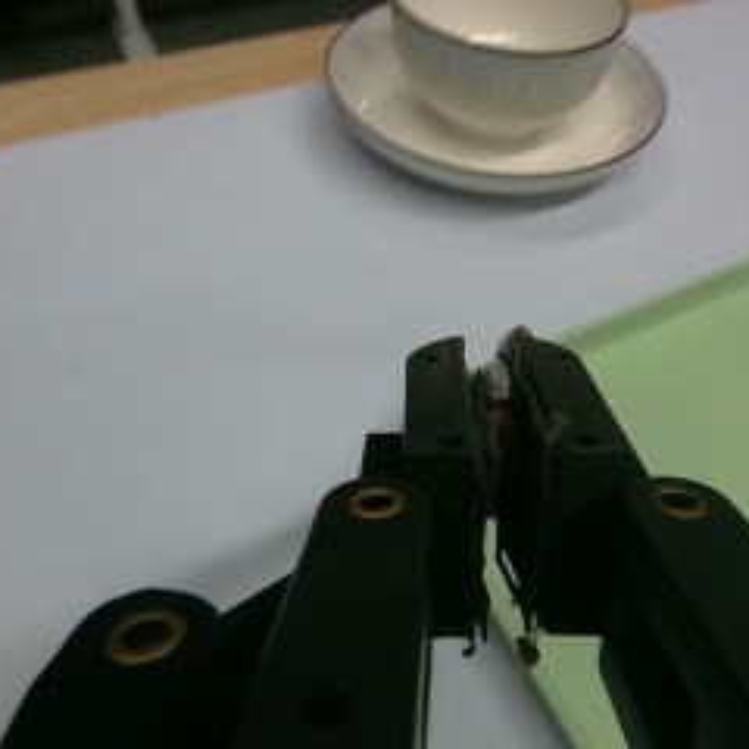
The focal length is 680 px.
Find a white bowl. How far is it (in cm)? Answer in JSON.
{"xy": [504, 57], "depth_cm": 29.3}
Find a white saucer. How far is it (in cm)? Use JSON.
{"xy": [572, 151], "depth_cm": 35.7}
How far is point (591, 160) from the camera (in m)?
0.349
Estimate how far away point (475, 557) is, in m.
0.084
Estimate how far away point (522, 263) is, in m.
0.318
